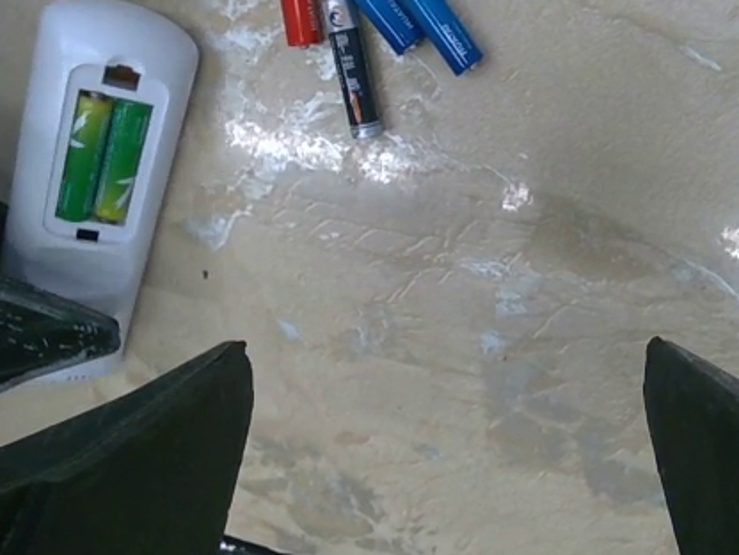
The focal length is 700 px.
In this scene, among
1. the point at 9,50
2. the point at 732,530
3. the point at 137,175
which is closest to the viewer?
the point at 732,530

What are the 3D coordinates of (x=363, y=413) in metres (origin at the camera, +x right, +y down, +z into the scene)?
(-0.002, 0.052, 0.269)

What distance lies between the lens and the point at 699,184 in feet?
0.65

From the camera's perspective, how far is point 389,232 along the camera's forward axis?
0.24 m

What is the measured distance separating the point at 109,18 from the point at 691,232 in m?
0.19

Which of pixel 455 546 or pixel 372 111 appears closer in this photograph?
pixel 372 111

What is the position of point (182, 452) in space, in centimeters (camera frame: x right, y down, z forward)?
(-2.9, 2.8, 11.5)

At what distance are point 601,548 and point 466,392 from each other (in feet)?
0.26

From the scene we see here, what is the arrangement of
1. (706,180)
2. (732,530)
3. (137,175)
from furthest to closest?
(137,175) → (706,180) → (732,530)

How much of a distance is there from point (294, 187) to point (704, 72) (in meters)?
0.14

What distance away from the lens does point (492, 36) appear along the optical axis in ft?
0.67

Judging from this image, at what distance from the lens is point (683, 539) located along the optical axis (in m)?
0.12

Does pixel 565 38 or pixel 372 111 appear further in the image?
pixel 372 111

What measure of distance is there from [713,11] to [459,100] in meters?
0.08

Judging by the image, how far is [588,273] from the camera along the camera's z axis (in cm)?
22.0

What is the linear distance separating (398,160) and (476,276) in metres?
0.05

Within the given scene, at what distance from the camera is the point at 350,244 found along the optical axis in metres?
0.25

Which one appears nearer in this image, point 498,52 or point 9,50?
point 498,52

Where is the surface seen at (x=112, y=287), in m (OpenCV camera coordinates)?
(-0.092, 0.003, 0.265)

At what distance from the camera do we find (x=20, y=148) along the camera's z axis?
235mm

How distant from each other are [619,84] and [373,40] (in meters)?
0.08

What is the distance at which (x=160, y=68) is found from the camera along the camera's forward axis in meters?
0.23

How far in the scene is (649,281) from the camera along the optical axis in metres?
0.21
